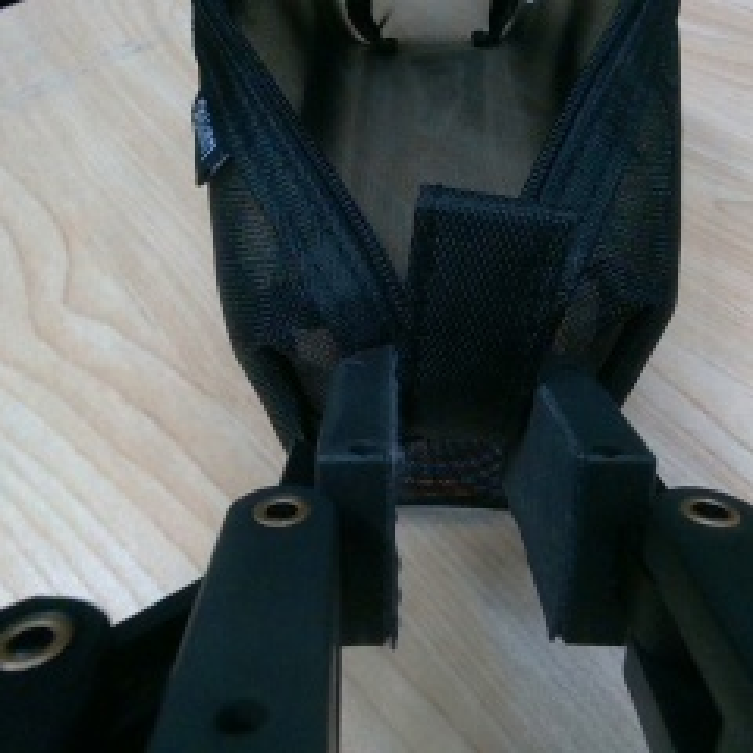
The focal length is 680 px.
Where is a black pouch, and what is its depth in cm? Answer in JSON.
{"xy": [437, 164], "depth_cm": 21.4}
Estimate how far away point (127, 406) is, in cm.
17.1
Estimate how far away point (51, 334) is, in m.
0.188
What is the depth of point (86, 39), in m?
0.288
